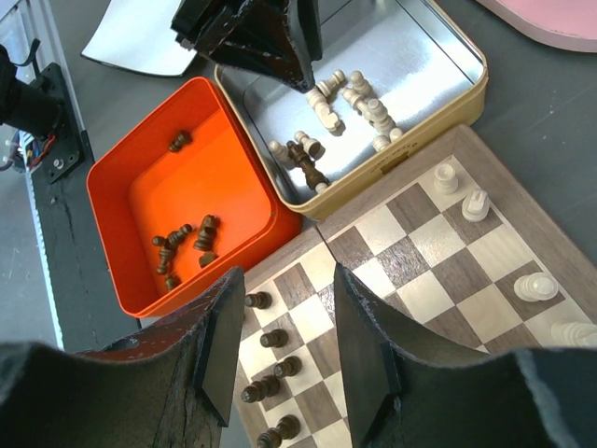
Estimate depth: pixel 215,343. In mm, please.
91 mm

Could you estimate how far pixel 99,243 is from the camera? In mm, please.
452 mm

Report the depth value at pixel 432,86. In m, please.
0.316 m

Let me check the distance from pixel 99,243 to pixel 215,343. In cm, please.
42.6 cm

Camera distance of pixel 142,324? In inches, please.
15.9 in

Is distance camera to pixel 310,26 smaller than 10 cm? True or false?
False

